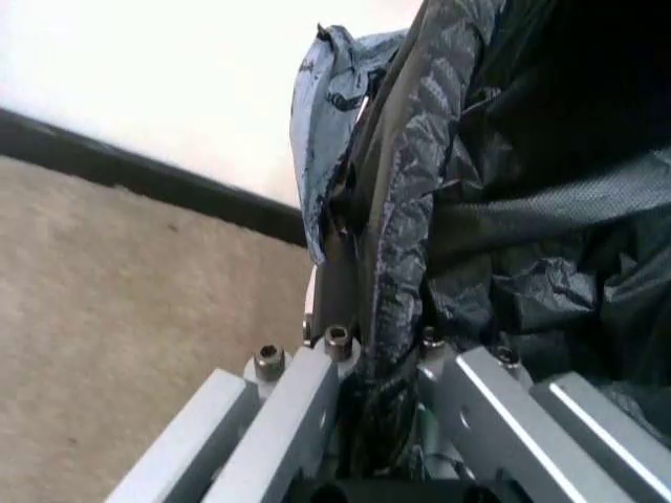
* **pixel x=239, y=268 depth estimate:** 472 mm
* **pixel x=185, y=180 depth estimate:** 452 mm
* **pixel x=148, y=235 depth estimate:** 438 mm
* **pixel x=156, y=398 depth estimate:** 358 mm
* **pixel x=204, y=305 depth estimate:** 427 mm
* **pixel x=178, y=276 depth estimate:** 430 mm
